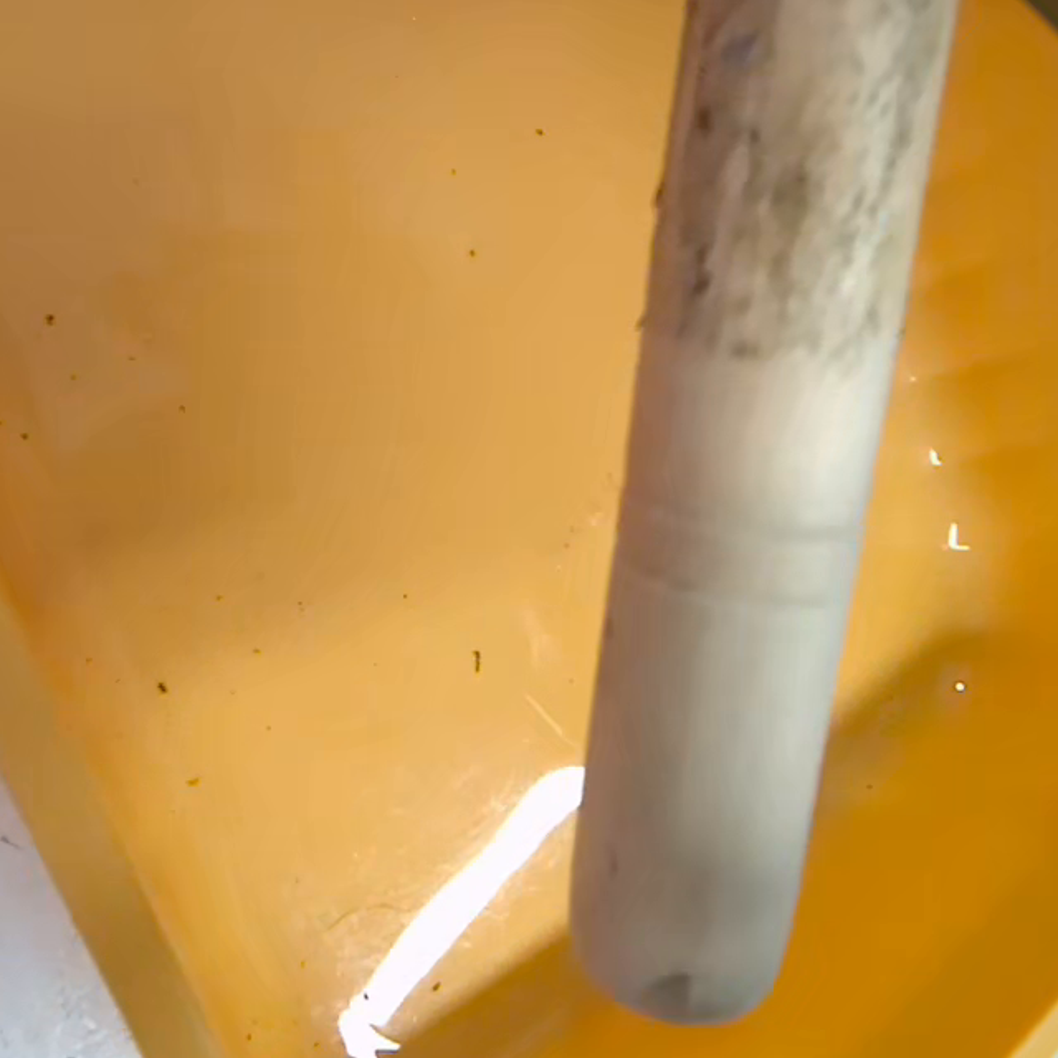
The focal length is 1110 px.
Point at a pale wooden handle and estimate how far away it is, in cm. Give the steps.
Pixel: (781, 369)
Edges: (646, 301), (900, 336)
Apparent size = √((900 - 646)² + (336 - 301)²) = 256 px
True size ≈ 2.2 cm
Depth = focal length · true size / apparent size = 1110 · 2.2 / 256 = 9.5 cm
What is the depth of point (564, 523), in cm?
24.1
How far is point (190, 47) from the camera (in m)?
0.208
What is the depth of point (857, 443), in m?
0.098
